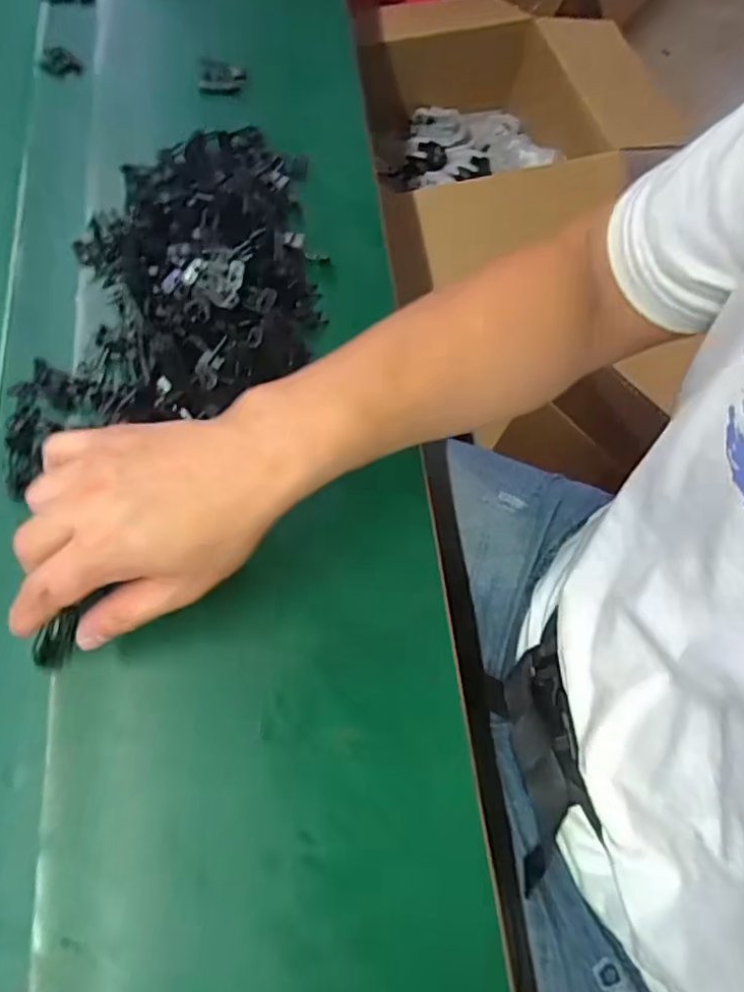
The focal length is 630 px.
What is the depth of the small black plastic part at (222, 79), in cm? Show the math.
Edge pixels: (198, 78), (248, 77)
Physical size ≈ 4.6 cm
Size in pixels = √((248 − 198)² + (78 − 77)²) = 50 px
Distance from the camera = focal length × physical size / size in pixels = 630 × 4.6 / 50 = 58.0 cm
